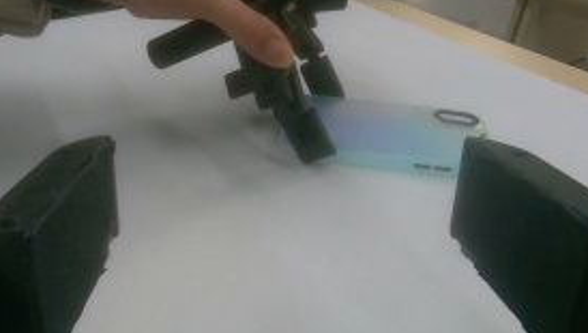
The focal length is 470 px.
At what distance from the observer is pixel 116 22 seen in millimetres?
514

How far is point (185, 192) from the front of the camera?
0.295m

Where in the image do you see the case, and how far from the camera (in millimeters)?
(398,138), 339 millimeters

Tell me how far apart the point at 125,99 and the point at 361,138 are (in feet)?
0.652

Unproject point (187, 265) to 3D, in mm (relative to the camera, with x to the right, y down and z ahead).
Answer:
(-57, 53, 249)

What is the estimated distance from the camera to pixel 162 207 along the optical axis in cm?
28.2

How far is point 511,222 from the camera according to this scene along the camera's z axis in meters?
0.089

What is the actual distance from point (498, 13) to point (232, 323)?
2.351 m

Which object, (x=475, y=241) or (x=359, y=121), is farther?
(x=359, y=121)

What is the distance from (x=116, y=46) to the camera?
1.526 ft

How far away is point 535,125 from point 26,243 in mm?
396

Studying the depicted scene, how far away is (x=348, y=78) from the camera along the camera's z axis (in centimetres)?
43.5

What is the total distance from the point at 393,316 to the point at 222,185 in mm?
130

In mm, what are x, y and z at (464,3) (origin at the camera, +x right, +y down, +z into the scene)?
(845, -817, 2368)

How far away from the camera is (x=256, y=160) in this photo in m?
0.327

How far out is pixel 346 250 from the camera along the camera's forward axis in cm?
26.6

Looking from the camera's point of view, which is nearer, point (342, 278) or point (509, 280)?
point (509, 280)

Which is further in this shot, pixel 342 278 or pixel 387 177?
pixel 387 177
